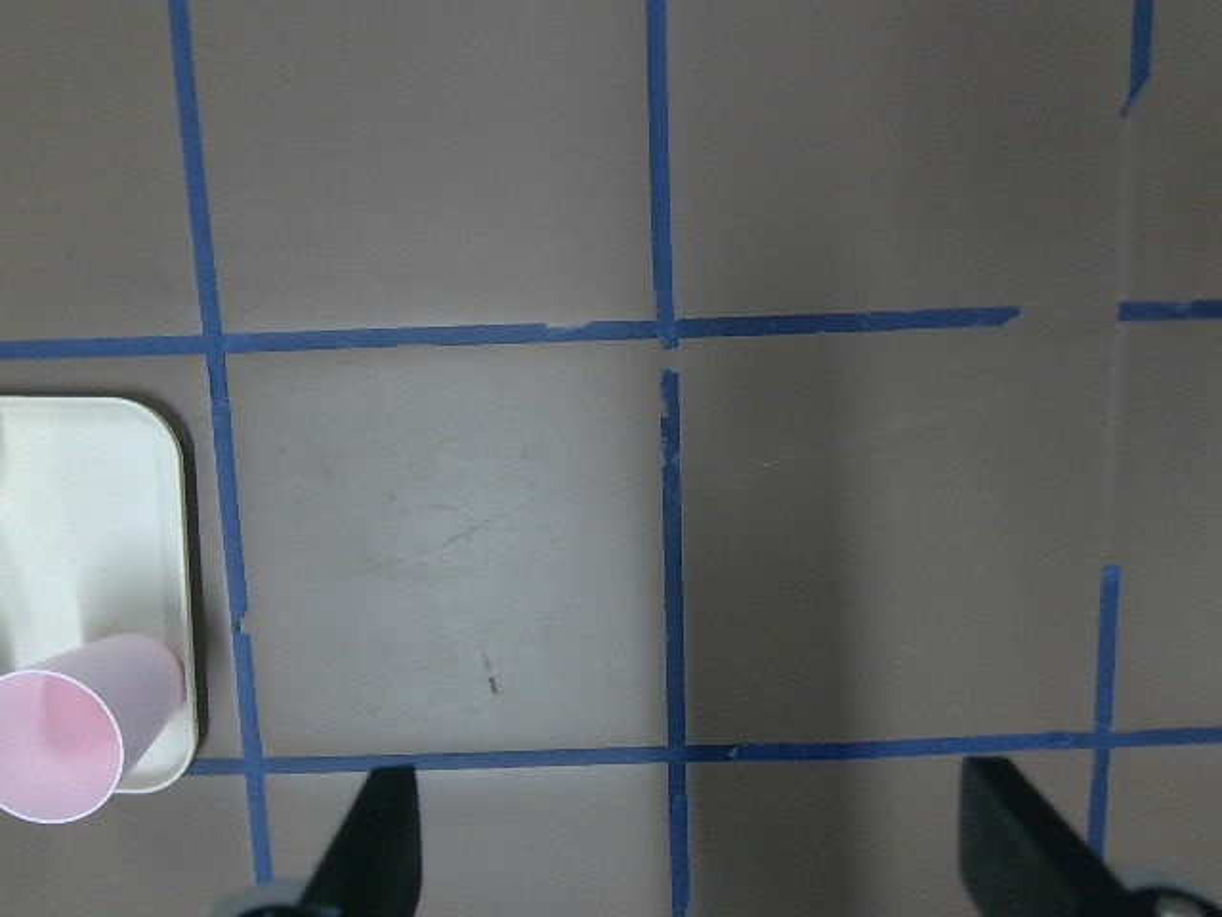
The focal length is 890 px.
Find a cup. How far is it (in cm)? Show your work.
Position in the image: (83, 715)
Edges: (92, 642), (92, 810)
Size in pixels = 810 - 642 = 168 px
True size ≈ 8.4 cm
Distance = focal length × true size / size in pixels = 890 × 8.4 / 168 = 44.5 cm
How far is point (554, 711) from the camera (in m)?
0.504
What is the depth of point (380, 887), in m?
0.123
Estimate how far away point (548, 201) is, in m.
0.462
